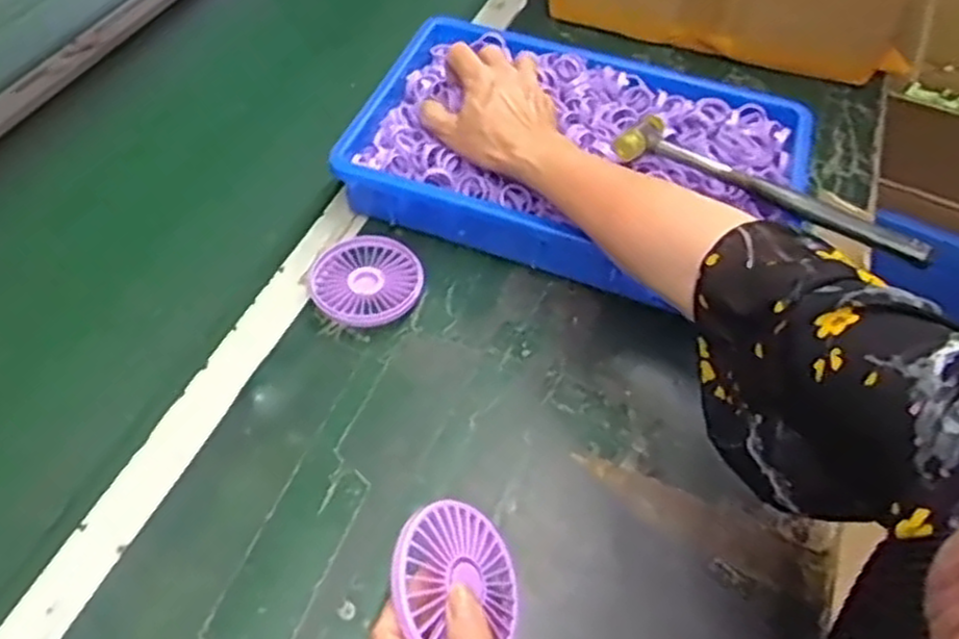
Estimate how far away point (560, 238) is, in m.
0.644
